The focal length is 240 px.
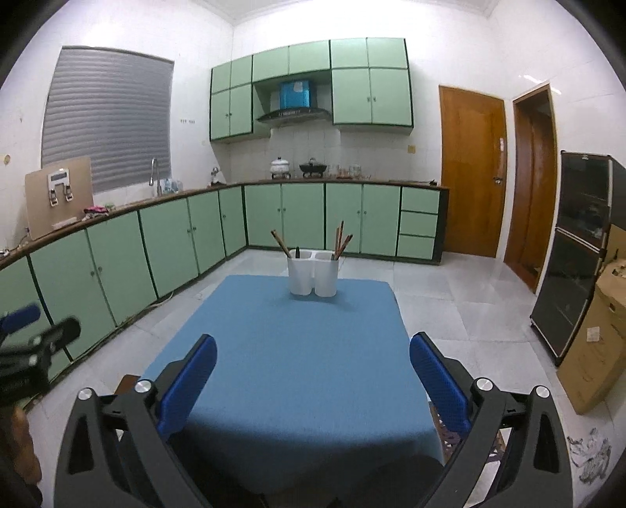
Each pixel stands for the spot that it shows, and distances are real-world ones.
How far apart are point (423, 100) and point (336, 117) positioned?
111.3cm

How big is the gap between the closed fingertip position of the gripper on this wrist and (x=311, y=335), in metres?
0.447

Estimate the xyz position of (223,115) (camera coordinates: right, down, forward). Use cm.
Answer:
(-108.5, -182.1, 233.0)

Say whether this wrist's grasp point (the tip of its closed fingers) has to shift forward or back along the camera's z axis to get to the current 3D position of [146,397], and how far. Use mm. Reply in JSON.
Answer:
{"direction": "back", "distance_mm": 70}

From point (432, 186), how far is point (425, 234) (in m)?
0.471

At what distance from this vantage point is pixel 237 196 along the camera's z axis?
2448 mm

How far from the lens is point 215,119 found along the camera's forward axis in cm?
237.4

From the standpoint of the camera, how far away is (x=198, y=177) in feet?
8.111

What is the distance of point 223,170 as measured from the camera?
2897mm

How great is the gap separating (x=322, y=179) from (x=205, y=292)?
59.34 inches

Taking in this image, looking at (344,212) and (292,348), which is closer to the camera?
(292,348)

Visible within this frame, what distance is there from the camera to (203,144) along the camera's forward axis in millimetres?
2426

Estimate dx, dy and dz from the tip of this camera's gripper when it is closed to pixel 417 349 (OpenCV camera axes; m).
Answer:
(0.050, 0.004, -0.024)

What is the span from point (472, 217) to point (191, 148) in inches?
133.23

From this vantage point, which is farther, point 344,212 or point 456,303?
point 344,212

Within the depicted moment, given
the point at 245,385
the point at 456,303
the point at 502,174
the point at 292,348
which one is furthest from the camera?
the point at 502,174

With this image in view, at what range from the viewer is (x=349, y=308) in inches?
26.00

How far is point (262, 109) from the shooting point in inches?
95.10

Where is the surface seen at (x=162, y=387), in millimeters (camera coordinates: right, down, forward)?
(-56, 45, 68)

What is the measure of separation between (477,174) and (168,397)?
3090 millimetres

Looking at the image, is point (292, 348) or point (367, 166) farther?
point (367, 166)

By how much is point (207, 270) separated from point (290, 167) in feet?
5.264

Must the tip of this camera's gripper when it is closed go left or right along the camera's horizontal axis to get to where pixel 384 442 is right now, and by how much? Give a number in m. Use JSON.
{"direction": "right", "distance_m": 0.112}

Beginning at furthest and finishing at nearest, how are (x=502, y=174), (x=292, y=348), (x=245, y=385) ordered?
1. (x=502, y=174)
2. (x=292, y=348)
3. (x=245, y=385)

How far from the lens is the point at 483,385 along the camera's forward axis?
0.065m

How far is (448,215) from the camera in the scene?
97.09 inches

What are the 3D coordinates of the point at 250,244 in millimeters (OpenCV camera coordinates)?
(-745, -252, 2771)
